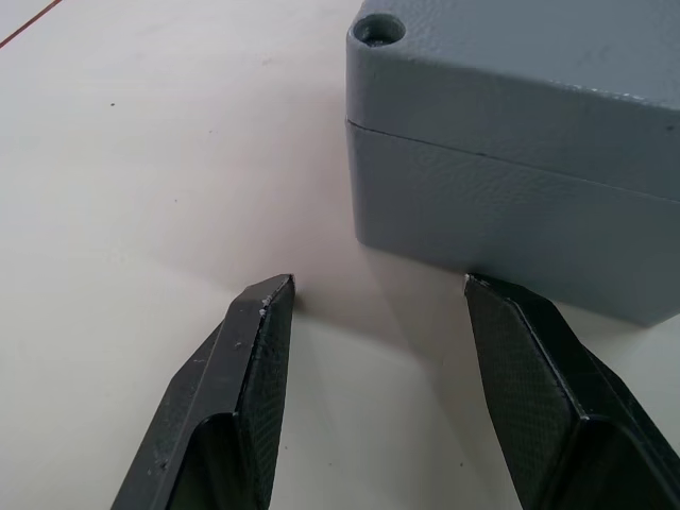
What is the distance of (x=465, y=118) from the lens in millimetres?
62

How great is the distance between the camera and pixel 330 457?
0.080 meters

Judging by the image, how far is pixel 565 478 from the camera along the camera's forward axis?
0.194 ft

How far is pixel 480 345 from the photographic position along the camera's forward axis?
0.081 meters

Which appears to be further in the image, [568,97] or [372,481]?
[372,481]

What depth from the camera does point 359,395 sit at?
9.0 centimetres

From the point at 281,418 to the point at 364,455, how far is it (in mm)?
21

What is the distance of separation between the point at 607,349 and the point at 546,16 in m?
0.072

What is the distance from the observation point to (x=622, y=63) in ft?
0.187

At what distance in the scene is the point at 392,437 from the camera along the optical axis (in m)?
0.086

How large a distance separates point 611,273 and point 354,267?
0.182ft

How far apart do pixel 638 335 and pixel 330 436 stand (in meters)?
0.074

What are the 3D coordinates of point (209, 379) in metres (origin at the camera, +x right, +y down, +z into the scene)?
(-0.019, 0.018, 0.061)

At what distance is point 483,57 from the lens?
0.188 feet

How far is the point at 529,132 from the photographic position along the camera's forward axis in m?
0.061

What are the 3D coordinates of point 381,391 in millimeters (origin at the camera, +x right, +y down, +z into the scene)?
(9, 30, 91)

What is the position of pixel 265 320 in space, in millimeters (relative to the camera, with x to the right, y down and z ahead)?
(-13, 11, 71)

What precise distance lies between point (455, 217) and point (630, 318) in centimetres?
5.0

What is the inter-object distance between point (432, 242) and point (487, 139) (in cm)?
3.2

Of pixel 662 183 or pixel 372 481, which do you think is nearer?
pixel 662 183
